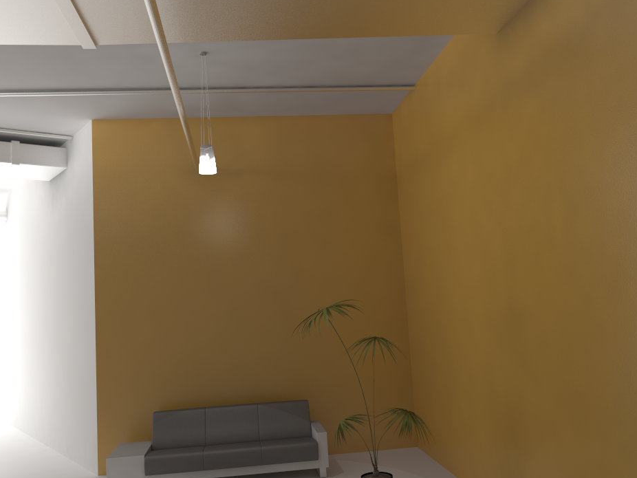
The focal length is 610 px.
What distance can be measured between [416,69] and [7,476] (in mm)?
7081

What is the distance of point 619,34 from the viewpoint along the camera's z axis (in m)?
3.54

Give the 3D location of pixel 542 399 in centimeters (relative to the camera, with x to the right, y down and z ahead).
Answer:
(169, 121, 465)

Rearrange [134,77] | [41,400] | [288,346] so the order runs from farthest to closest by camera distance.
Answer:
[41,400]
[288,346]
[134,77]

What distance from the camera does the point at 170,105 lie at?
24.9 feet

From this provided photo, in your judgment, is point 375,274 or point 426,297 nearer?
point 426,297

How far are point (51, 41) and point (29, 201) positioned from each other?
681 centimetres

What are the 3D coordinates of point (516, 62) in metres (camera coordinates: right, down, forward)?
(1.55, -1.39, 4.80)

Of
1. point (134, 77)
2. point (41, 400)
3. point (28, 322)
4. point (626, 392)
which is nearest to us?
point (626, 392)

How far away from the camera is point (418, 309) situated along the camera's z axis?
25.2 ft

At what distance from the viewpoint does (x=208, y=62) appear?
633cm

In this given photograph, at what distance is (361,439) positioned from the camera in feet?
26.0

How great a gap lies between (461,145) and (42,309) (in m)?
7.25

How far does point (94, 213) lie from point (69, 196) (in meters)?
1.16

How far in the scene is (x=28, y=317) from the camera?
10509 millimetres

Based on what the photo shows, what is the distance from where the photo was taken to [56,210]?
9.23 m

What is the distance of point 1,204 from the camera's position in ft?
41.3

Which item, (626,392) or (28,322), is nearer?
(626,392)

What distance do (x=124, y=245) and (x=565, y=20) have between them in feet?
19.0

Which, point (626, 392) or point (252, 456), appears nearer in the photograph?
point (626, 392)

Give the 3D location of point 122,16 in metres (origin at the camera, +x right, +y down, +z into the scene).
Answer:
(-1.38, -1.56, 4.25)

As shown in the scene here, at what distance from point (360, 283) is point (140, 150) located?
3.39 m

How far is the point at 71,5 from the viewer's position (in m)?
4.00
